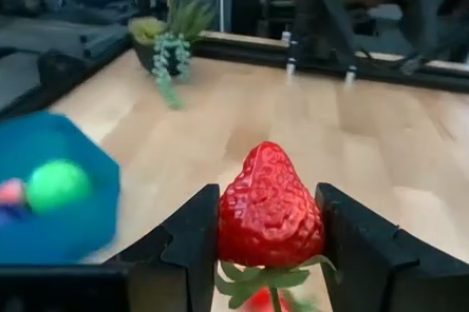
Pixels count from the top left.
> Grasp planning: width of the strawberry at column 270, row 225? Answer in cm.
Just about 2.6 cm.
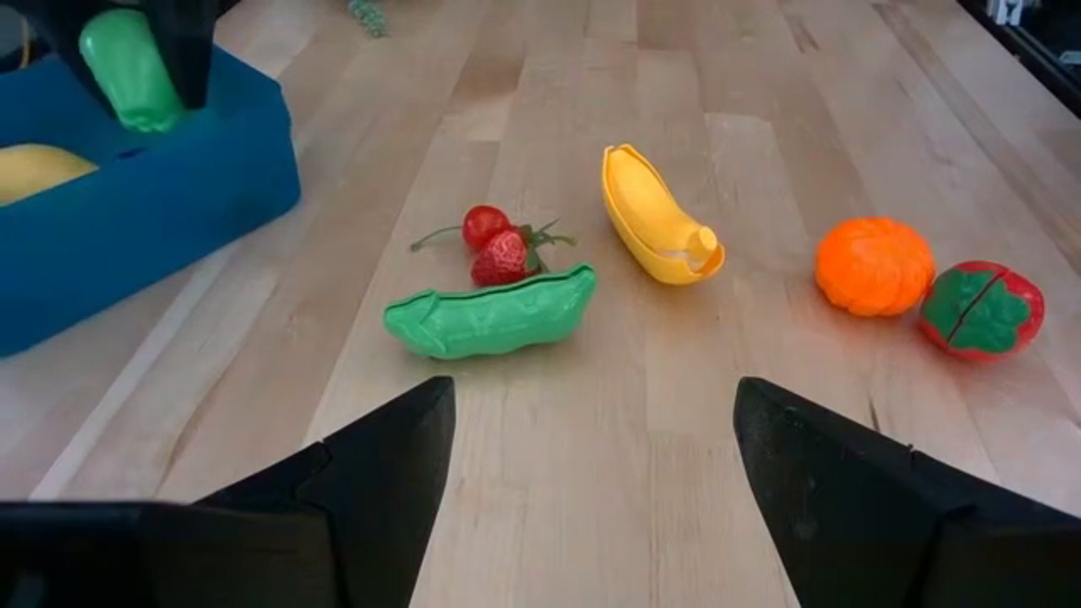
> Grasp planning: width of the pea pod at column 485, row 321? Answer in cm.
Just about 2.8 cm.
